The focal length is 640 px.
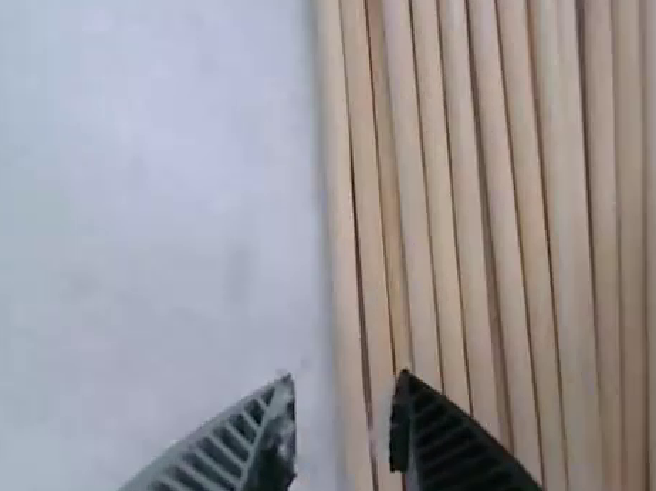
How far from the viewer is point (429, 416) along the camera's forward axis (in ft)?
0.37

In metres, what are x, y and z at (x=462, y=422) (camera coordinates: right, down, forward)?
(0.024, 0.031, 0.111)

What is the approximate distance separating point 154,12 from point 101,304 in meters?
0.07

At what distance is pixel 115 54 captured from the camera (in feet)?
0.51

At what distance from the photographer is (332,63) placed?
14.9cm

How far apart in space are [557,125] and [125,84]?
101 millimetres

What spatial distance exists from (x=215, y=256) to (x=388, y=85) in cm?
5.7

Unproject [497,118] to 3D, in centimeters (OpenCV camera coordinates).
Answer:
(3.9, -2.9, 14.8)

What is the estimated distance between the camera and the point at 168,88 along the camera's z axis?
15.6 cm

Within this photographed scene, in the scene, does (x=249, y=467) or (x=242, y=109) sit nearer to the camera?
(x=249, y=467)

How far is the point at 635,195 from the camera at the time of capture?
147 mm

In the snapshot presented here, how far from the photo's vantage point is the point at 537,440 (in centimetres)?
14.8

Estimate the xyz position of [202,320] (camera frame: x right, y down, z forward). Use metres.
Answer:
(-0.030, 0.018, 0.154)

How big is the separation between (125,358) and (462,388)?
0.08 m

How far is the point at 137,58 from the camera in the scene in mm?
156

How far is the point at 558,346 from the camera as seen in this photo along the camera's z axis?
0.488 ft

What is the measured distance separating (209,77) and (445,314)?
79 millimetres

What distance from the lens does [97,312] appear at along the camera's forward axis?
15.5 centimetres

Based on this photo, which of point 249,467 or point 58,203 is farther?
point 58,203

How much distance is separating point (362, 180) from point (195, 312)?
0.05m
